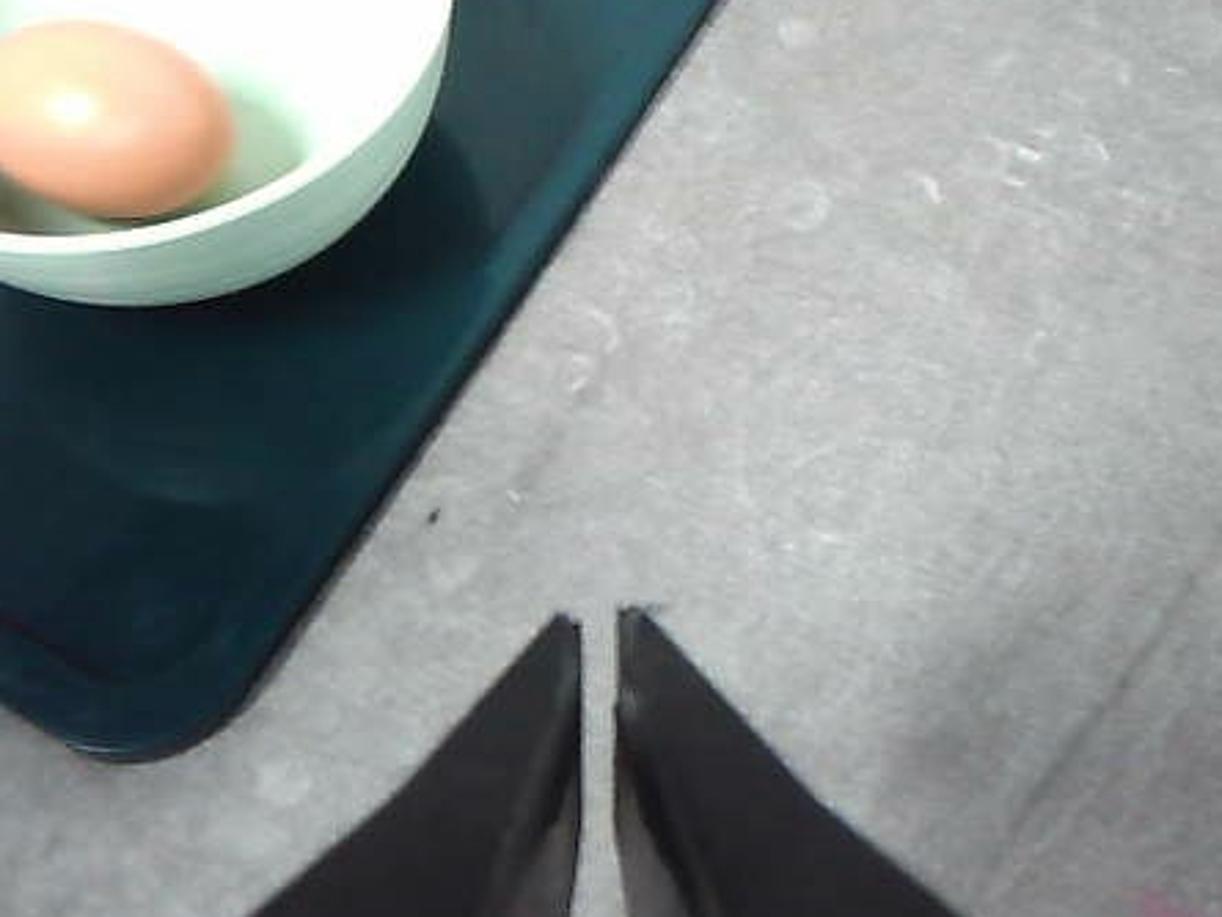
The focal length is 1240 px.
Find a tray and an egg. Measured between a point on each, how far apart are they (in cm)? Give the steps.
Tray: pixel (97, 508), depth ≈ 26.2 cm
Egg: pixel (97, 117), depth ≈ 26.4 cm
Difference in the image plane ≈ 8.2 cm
Depth difference = 26.4 − 26.2 = 0.2 cm
Distance = √(difference in the image plane² + depth difference²) = √(8.2² + 0.2²) = 8.2 cm
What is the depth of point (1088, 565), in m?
0.258
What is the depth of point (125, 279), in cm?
23.9
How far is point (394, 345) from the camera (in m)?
0.279
